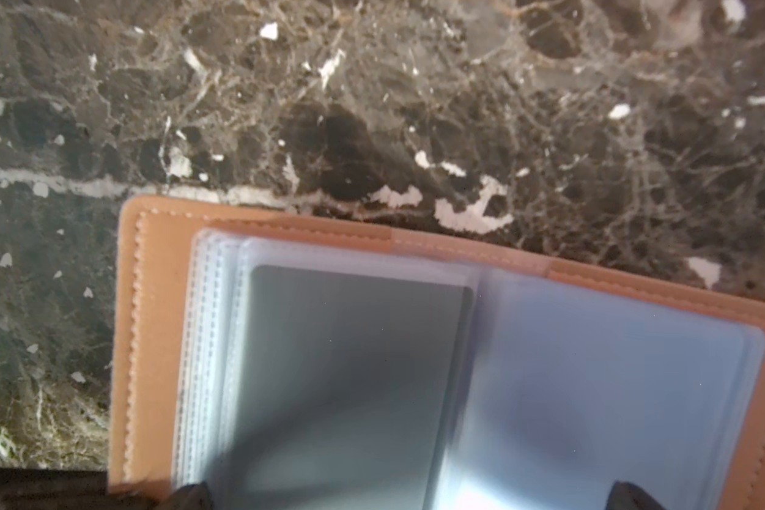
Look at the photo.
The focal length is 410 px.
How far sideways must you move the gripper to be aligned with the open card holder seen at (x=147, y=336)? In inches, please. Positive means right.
-2.2
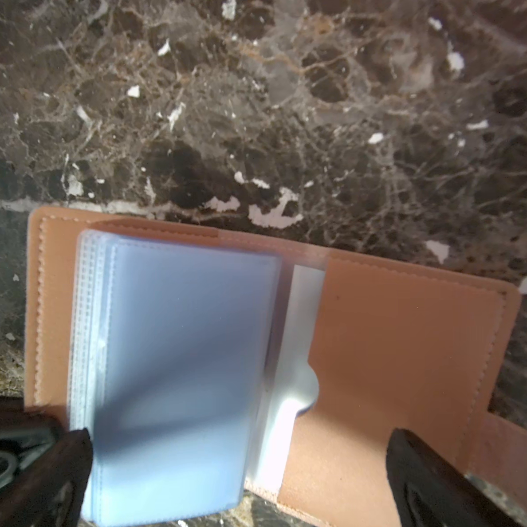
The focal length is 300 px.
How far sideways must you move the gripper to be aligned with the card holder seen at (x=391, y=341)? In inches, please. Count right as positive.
+2.1
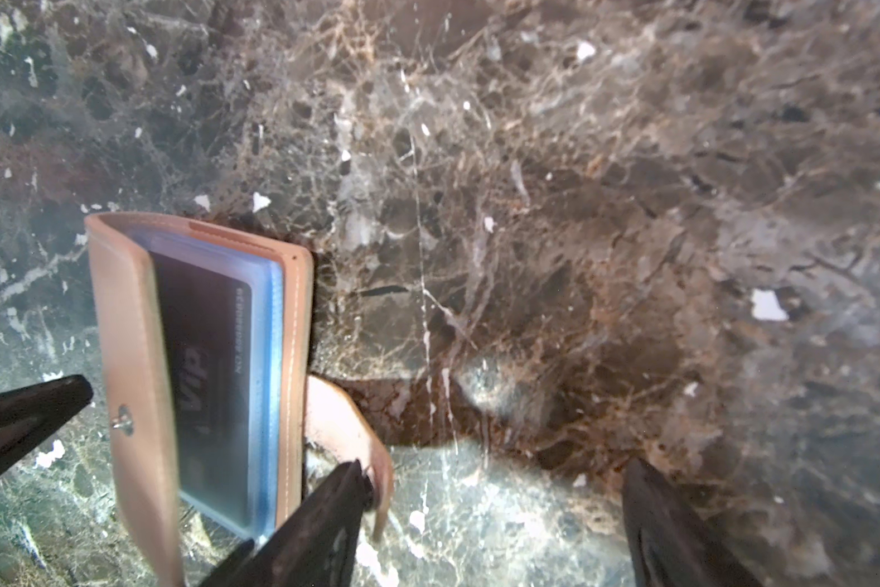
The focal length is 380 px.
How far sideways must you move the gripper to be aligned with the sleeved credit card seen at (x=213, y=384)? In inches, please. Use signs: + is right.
-3.6
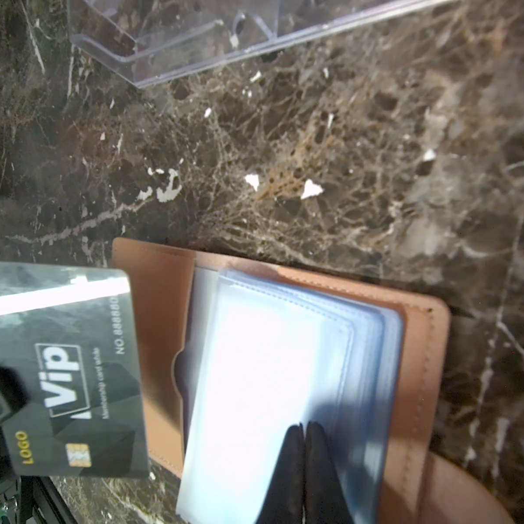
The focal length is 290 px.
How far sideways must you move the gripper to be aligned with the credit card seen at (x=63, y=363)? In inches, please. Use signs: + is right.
-3.4
